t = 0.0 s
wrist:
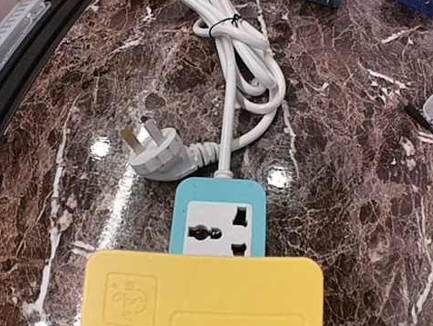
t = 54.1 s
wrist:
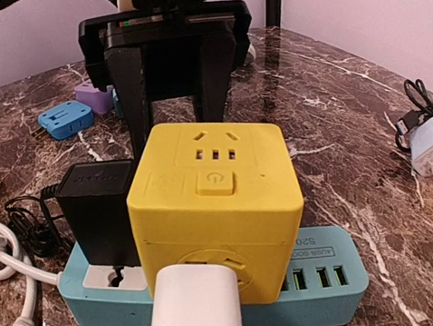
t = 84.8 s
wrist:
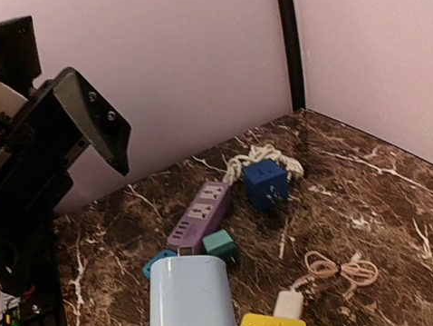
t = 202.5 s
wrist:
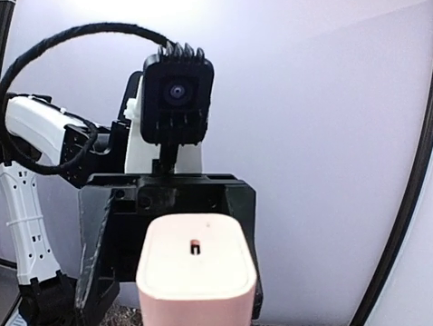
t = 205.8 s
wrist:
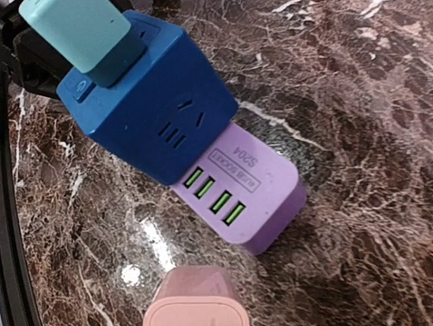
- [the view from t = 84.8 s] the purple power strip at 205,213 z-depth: 0.496 meters
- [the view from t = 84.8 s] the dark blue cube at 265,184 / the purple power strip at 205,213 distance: 0.108 meters
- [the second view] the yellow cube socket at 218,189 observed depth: 0.099 meters
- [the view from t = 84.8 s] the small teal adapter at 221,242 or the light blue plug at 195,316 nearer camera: the light blue plug
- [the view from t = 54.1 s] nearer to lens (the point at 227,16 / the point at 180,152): the point at 180,152
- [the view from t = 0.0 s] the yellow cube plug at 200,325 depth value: 0.063 meters
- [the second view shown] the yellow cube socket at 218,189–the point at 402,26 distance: 0.561 meters
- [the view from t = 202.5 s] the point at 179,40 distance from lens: 0.578 meters
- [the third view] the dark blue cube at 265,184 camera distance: 0.494 meters
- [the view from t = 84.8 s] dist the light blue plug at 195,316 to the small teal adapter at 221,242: 0.363 meters
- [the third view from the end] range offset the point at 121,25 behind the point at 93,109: 0.402 meters
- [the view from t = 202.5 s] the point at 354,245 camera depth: 0.709 meters
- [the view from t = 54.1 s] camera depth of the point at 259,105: 0.363 meters
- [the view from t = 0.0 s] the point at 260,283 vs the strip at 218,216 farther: the strip at 218,216
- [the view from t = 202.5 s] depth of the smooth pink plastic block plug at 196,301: 0.059 meters
